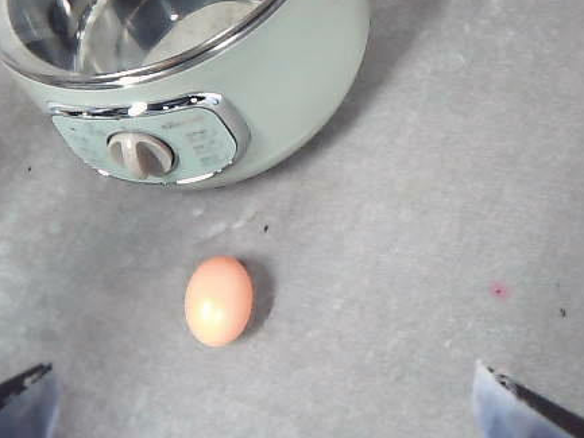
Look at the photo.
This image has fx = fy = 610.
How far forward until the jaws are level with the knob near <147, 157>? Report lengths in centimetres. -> Looks like 24.6 centimetres.
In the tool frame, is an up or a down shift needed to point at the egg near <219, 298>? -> Go down.
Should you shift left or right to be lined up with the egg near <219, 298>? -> Should be left.
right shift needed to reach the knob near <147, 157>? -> Nope.
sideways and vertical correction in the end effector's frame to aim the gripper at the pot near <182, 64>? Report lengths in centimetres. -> Aligning the claw with the pot near <182, 64> in the gripper's own frame takes 5.0 centimetres left and 5.5 centimetres up.
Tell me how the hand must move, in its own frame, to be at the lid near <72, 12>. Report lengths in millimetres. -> You'd move 146 millimetres left, 82 millimetres up and 355 millimetres forward.
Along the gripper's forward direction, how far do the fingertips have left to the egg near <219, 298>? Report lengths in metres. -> 0.226 metres.
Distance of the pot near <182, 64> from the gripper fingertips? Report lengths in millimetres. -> I'd put it at 231 millimetres.
